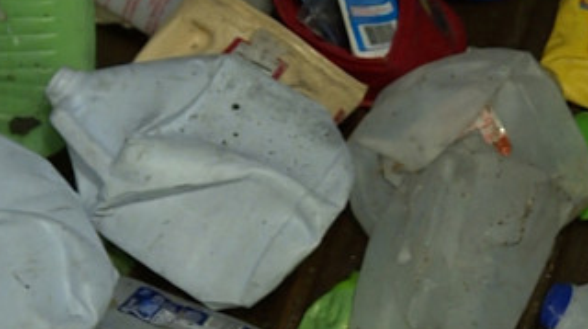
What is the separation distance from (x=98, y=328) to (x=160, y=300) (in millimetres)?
85

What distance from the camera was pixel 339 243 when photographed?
87.3 inches

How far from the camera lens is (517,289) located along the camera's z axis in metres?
2.10

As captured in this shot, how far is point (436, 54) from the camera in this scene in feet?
7.34

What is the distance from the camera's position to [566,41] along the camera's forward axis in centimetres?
229

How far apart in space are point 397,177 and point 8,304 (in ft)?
1.69

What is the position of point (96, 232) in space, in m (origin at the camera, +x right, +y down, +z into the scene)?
(-0.25, 0.09, 2.12)

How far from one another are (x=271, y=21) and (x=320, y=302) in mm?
374

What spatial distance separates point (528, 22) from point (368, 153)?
1.14 ft

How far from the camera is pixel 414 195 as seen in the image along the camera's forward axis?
2.12m

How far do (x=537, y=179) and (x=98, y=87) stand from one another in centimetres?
56

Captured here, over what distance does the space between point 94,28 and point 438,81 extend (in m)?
0.46

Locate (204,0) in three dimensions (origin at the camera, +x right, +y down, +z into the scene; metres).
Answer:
(-0.12, -0.21, 2.20)

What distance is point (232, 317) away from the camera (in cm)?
216

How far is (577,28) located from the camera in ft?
7.54

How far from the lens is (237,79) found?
83.8 inches

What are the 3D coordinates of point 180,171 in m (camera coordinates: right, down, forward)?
(-0.14, 0.01, 2.06)

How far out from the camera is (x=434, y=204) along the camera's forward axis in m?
2.10
